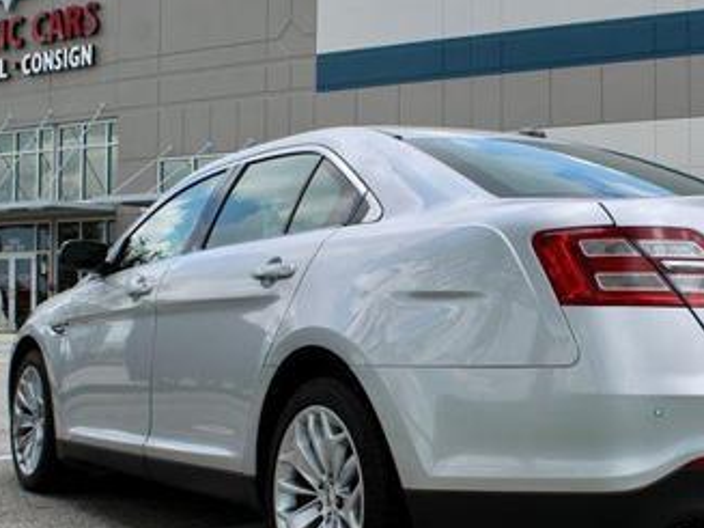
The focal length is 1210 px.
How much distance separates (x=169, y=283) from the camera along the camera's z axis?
206 inches

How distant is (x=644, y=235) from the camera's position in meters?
3.34

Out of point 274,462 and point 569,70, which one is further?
point 569,70

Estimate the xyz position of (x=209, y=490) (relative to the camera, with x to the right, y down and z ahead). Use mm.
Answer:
(-557, 887, 4769)

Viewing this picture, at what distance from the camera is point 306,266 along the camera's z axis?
168 inches

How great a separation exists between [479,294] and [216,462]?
1.60 metres

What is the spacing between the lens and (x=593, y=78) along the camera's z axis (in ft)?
99.8

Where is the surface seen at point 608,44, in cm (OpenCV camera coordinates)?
(642, -550, 3010)

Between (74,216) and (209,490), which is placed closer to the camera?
(209,490)

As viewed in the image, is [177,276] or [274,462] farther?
[177,276]

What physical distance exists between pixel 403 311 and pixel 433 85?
2947cm

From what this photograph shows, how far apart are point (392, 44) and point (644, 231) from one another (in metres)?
30.5

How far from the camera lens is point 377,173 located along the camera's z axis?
14.0ft

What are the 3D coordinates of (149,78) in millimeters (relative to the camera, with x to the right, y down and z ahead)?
(-6209, -5688, 37437)

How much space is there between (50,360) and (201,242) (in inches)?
59.9

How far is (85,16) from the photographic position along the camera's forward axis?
39096 mm

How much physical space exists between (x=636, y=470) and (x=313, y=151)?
208cm

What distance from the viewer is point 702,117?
29.0m

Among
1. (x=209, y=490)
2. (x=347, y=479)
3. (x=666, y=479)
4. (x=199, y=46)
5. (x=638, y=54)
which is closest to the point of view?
(x=666, y=479)

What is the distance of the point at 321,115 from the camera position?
112 ft

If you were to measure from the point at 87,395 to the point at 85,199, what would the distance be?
33.4m

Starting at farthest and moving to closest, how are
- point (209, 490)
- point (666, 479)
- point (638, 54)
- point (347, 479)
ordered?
point (638, 54) > point (209, 490) > point (347, 479) > point (666, 479)

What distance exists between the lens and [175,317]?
201 inches
